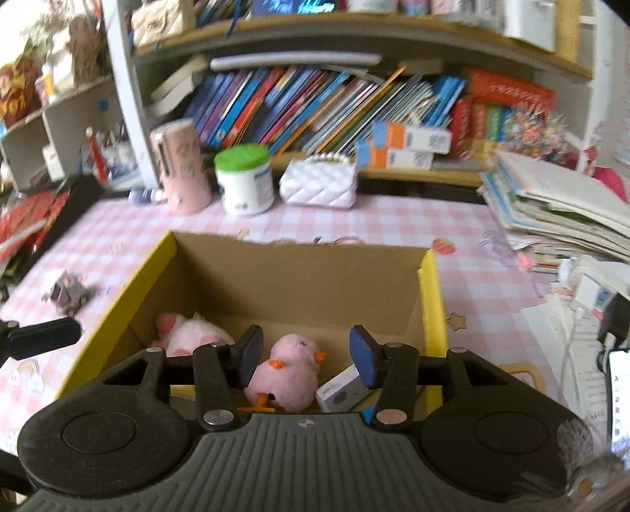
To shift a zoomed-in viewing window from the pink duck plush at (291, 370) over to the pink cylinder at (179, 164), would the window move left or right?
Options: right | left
left

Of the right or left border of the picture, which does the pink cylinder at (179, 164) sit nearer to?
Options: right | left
left

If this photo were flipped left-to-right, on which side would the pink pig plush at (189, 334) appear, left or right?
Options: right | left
right

